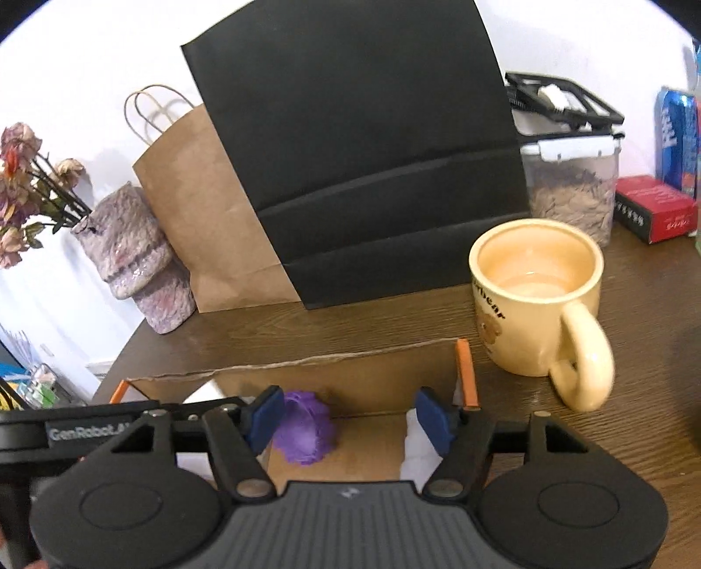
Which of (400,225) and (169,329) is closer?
(400,225)

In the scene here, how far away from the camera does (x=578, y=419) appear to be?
169 millimetres

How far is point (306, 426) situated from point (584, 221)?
31.0 cm

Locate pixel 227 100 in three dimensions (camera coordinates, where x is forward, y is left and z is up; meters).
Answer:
(0.231, 0.112, 0.194)

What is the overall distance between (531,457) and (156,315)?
53.4 centimetres

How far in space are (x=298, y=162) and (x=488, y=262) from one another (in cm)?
18.1

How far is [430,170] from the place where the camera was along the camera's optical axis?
0.799ft

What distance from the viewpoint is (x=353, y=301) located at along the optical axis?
35.4 centimetres

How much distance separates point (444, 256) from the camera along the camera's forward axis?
29.4 centimetres

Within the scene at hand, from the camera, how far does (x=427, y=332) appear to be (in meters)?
0.284

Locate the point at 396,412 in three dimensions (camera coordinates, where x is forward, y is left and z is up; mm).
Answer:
(228, -32, -70)

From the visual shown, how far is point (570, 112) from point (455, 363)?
0.779 ft

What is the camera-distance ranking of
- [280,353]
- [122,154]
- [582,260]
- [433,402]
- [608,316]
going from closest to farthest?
[433,402] < [582,260] < [608,316] < [280,353] < [122,154]

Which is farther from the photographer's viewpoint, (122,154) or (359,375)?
(122,154)

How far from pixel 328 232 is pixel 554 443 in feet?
0.890

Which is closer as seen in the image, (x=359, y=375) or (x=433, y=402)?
(x=433, y=402)

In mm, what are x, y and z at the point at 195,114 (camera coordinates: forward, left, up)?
(284, 175, 225)

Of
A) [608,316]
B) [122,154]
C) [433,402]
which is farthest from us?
[122,154]

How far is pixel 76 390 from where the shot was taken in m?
1.280

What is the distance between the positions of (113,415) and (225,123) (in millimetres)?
263

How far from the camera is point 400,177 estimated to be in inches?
10.01

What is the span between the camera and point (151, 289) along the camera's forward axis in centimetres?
43.5

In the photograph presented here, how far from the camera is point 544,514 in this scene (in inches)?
1.68
